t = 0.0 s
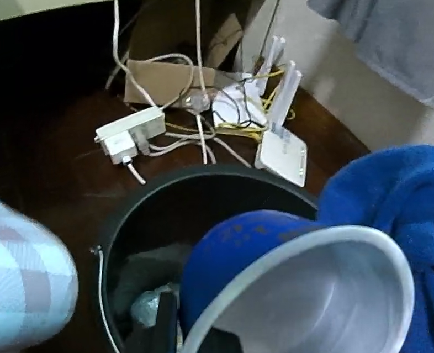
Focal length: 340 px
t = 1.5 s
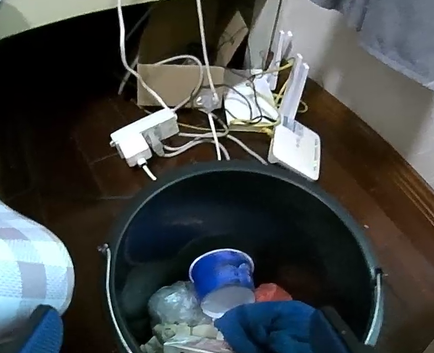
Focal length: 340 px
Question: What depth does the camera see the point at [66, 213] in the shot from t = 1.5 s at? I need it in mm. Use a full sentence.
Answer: The point at [66, 213] in the shot from t = 1.5 s sits 550 mm from the camera.

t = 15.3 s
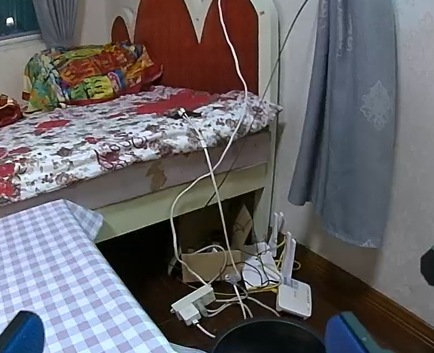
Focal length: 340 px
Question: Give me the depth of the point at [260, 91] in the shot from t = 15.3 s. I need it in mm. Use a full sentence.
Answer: The point at [260, 91] in the shot from t = 15.3 s lies at roughly 1110 mm from the camera.

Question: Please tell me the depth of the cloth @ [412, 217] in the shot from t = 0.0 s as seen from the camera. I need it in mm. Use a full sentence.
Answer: From the lens, the cloth @ [412, 217] in the shot from t = 0.0 s is about 130 mm away.

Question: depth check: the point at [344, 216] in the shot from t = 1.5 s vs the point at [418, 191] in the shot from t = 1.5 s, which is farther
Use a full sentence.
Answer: Comparing how far the point at [344, 216] in the shot from t = 1.5 s and the point at [418, 191] in the shot from t = 1.5 s are from the camera, the farther is the point at [418, 191] in the shot from t = 1.5 s.

